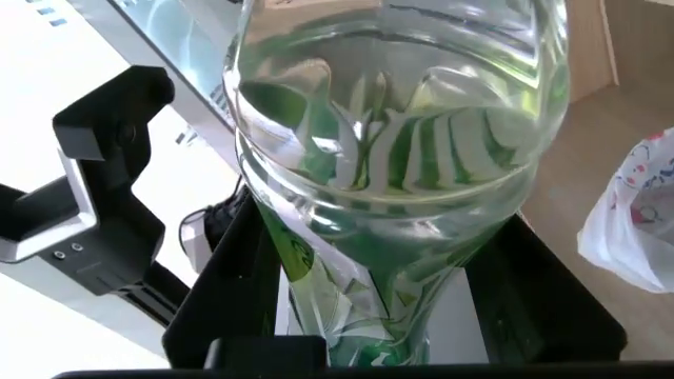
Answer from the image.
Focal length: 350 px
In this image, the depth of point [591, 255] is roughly 52.0cm.
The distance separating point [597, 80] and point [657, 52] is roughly 11.0cm.
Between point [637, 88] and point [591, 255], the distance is 47.5cm.
